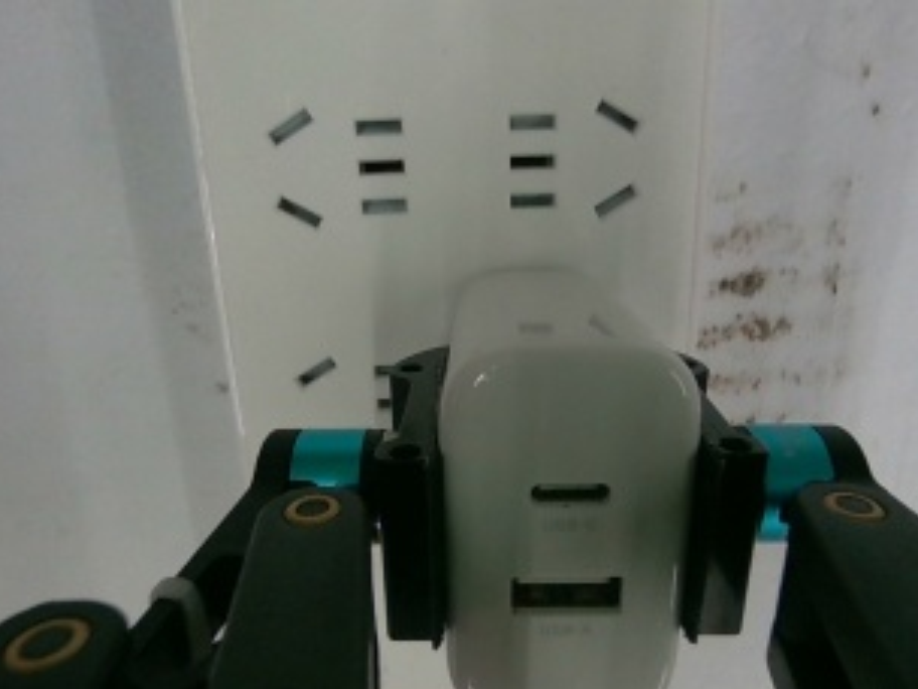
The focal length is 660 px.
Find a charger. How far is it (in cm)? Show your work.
Location: (569, 409)
Endpoints: (445, 494), (686, 494)
Size in the image = 686 − 445 = 241 px
True size ≈ 2.9 cm
Distance = focal length × true size / size in the image = 660 × 2.9 / 241 = 7.9 cm
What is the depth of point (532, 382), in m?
0.074
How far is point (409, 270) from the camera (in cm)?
11.4
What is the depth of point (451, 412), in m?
0.077
